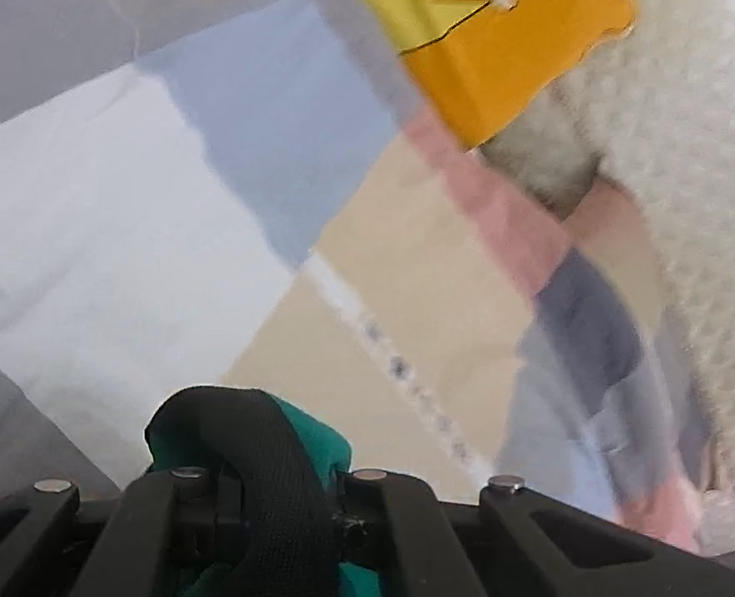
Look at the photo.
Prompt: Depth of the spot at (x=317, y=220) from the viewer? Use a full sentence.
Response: The camera sees the spot at (x=317, y=220) at a depth of 412 millimetres.

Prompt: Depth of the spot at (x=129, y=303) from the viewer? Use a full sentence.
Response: The camera sees the spot at (x=129, y=303) at a depth of 257 millimetres.

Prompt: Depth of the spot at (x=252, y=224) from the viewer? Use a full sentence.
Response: The camera sees the spot at (x=252, y=224) at a depth of 354 millimetres.

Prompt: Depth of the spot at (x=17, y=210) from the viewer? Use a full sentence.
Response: The camera sees the spot at (x=17, y=210) at a depth of 222 millimetres.

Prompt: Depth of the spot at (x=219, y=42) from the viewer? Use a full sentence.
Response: The camera sees the spot at (x=219, y=42) at a depth of 396 millimetres.

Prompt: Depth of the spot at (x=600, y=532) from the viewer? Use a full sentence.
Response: The camera sees the spot at (x=600, y=532) at a depth of 86 millimetres.

